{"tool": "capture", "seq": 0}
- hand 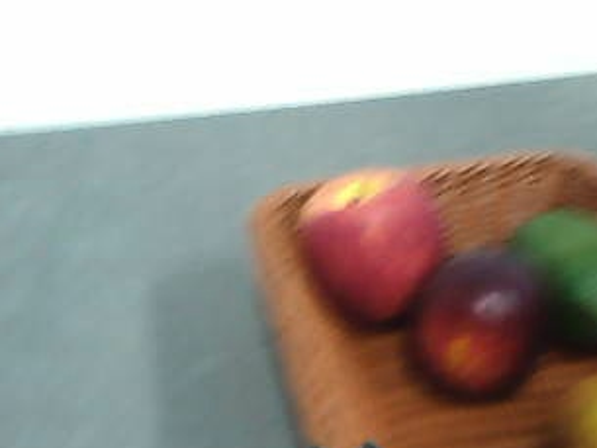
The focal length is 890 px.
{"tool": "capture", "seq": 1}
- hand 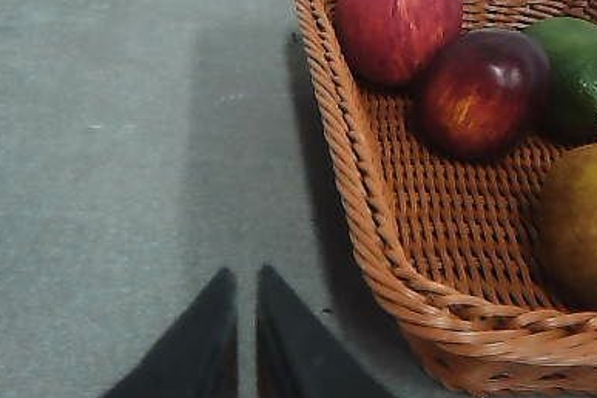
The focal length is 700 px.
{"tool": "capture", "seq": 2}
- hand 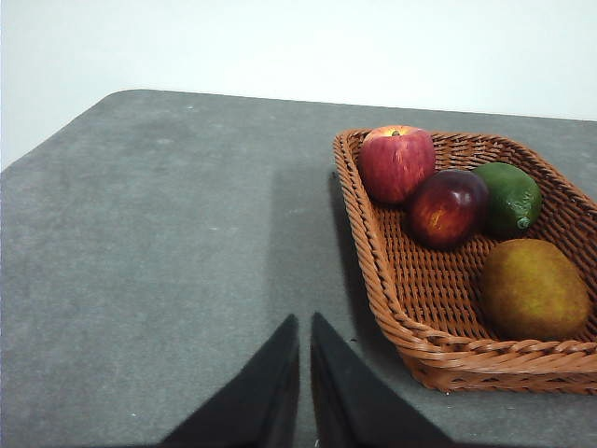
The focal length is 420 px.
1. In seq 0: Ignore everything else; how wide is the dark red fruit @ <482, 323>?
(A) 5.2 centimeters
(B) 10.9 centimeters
A
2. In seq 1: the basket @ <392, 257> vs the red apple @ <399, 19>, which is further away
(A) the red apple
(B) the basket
A
